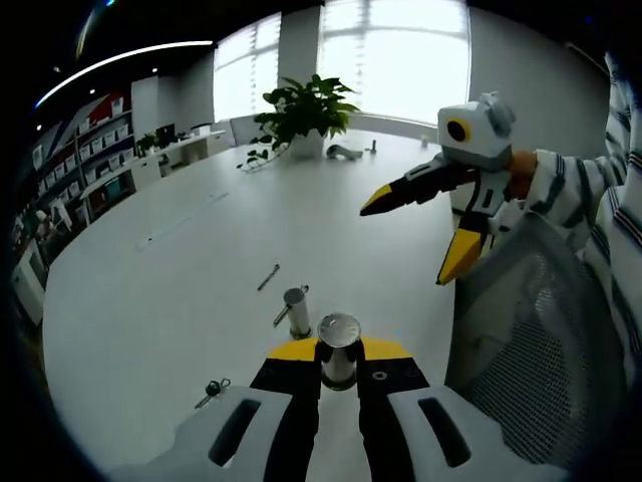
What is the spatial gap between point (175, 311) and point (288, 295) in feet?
0.616

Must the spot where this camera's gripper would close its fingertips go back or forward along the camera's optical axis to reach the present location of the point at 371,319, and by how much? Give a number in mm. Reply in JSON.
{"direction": "forward", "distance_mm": 122}

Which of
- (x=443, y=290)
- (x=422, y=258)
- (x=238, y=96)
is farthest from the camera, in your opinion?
(x=238, y=96)

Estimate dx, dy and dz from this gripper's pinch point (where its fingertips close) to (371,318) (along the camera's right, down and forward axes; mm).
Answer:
(40, 27, 123)

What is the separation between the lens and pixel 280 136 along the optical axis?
705 millimetres

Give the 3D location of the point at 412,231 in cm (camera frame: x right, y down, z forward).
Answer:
(15.1, -2.9, 39.5)

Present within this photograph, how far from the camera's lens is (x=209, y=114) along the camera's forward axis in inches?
121.62

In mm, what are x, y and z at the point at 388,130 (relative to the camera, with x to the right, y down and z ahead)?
(592, -1284, 2053)

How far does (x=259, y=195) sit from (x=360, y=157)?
1.702 feet

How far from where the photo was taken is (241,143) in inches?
54.79

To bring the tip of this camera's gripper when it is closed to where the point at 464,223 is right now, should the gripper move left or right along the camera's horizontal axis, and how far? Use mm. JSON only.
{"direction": "right", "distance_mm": 101}

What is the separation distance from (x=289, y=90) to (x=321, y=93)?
0.424 ft

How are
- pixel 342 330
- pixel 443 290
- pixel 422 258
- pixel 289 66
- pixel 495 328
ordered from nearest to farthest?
1. pixel 342 330
2. pixel 495 328
3. pixel 443 290
4. pixel 422 258
5. pixel 289 66

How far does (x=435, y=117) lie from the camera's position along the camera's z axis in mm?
1790

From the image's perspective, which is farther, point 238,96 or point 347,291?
point 238,96

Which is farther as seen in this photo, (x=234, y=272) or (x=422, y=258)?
(x=422, y=258)

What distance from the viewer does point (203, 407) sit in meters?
0.133

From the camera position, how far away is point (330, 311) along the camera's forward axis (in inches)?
9.70

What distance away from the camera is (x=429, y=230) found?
399 mm

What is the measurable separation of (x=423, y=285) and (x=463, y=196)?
2242 mm

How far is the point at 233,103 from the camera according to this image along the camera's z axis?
9.099 feet

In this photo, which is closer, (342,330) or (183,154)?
(342,330)

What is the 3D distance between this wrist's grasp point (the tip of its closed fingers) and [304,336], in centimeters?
11.3

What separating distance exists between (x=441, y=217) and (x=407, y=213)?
0.283 ft

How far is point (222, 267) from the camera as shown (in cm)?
29.7

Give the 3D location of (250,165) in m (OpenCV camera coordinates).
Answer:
(-0.336, -0.321, 0.752)

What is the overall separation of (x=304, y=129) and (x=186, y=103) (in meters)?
4.982
